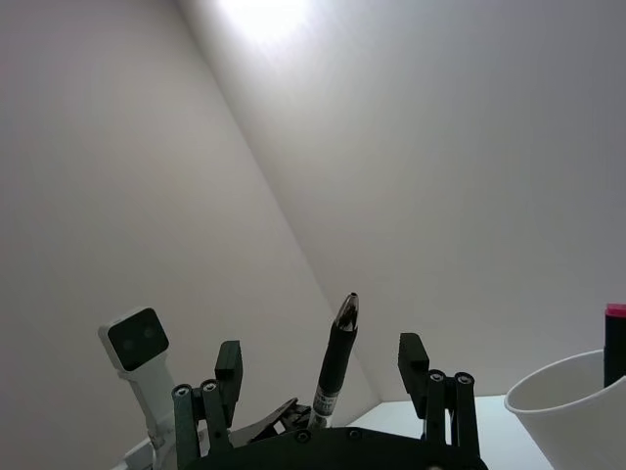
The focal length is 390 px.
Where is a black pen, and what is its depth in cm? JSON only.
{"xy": [342, 338], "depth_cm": 17.2}
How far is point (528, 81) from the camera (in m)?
0.416
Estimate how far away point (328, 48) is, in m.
0.652
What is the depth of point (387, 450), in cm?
11.0
